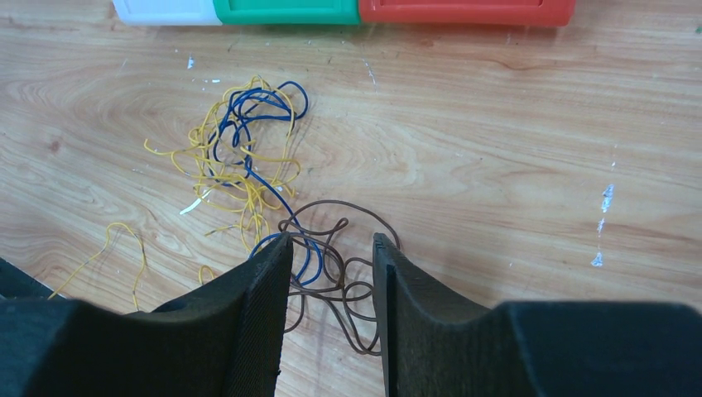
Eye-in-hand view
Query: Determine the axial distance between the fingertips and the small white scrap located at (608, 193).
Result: 3.5 centimeters
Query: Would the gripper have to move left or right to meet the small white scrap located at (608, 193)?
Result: right
